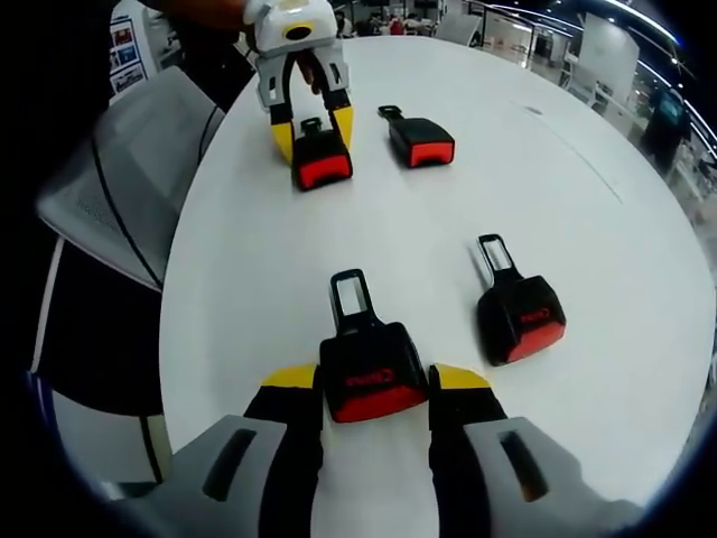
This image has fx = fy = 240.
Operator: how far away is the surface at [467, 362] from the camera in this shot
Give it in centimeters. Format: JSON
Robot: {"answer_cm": 14}
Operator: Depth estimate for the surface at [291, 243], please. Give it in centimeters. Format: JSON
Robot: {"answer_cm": 20}
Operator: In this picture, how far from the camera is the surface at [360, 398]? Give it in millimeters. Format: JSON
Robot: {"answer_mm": 101}
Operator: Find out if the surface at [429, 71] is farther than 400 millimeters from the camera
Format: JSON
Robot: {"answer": true}
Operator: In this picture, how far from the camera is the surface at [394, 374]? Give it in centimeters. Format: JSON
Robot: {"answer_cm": 11}
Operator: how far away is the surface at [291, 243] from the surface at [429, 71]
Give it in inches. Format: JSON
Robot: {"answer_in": 26}
